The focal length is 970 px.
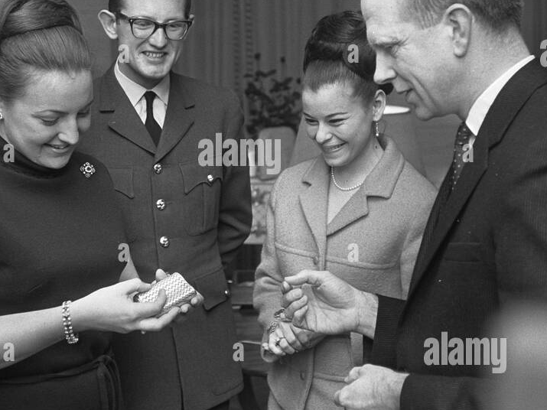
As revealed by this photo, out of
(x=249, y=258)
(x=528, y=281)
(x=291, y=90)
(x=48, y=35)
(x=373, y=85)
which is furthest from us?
(x=291, y=90)

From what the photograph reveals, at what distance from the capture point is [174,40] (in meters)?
2.17

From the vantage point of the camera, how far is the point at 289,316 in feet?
6.72

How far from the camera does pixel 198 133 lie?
2278 millimetres

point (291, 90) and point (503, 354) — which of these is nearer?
point (503, 354)

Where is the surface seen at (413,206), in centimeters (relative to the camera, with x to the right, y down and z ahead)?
(30, 0, 207)

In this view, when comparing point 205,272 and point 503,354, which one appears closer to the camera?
point 503,354

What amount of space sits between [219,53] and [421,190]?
4219mm

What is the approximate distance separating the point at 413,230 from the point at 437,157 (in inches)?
177

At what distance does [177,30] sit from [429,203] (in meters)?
0.67

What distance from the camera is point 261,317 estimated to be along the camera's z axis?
2192mm

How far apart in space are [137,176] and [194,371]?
47 centimetres

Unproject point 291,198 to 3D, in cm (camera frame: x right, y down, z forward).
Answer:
(4, -1, 219)

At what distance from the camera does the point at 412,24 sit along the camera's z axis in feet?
5.31

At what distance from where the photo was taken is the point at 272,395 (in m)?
2.20

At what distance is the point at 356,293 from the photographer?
1989 mm

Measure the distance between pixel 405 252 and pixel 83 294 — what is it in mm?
685

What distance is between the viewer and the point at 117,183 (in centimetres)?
221

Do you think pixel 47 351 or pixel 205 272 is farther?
pixel 205 272

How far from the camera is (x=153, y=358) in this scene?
7.28 ft

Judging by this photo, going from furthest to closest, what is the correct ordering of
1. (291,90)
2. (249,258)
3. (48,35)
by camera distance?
(291,90), (249,258), (48,35)

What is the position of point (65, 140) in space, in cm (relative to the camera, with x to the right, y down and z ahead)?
(-38, -12, 177)

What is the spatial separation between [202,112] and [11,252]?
727 millimetres
